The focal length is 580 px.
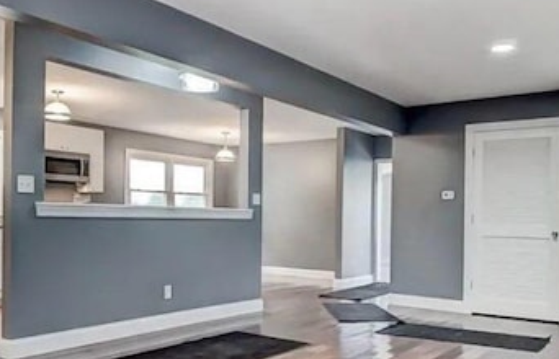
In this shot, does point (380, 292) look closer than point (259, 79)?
No

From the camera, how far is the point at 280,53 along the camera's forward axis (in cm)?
496

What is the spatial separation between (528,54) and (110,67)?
3440 millimetres

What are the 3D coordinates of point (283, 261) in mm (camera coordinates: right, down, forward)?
(77, 1477, 10265)

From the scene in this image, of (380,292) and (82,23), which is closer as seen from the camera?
(82,23)

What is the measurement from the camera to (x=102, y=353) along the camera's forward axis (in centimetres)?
431

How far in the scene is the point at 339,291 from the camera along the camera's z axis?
8.32m

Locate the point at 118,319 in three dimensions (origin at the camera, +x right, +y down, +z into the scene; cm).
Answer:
(-135, 118, 486)

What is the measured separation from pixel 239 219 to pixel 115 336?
1.85 meters

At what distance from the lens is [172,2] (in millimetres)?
3890

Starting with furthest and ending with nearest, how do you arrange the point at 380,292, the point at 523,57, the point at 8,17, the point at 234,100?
the point at 380,292, the point at 234,100, the point at 523,57, the point at 8,17

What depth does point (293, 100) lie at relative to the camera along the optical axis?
5.23 m

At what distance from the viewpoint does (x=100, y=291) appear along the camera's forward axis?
15.5 feet

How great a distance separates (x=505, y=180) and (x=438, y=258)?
119 centimetres

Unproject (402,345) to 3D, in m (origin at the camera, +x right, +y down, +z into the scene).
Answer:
(1.03, 1.38, 4.72)

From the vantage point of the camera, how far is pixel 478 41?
15.0 ft

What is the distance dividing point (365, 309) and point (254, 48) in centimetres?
340

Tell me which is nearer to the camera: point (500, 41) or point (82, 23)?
point (82, 23)

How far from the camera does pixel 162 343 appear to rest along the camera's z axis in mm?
4672

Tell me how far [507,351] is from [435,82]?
2.77m

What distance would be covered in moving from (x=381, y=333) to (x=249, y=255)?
5.63ft

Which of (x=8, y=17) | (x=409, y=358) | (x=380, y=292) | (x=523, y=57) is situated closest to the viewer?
(x=8, y=17)

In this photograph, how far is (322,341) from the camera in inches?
190
